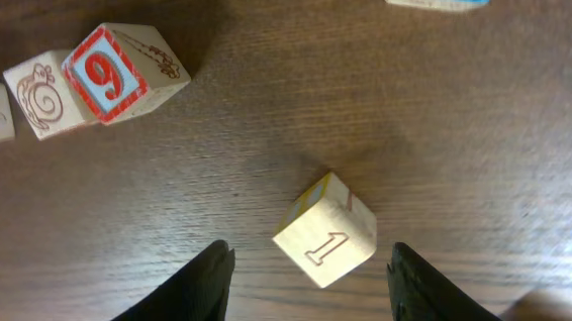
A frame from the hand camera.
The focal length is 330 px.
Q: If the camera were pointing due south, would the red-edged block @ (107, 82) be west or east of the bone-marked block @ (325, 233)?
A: east
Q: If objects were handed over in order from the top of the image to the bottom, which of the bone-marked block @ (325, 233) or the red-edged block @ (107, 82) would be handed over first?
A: the red-edged block
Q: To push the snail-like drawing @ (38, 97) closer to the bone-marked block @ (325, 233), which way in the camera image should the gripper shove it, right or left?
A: right
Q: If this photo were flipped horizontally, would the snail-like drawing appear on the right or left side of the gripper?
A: right
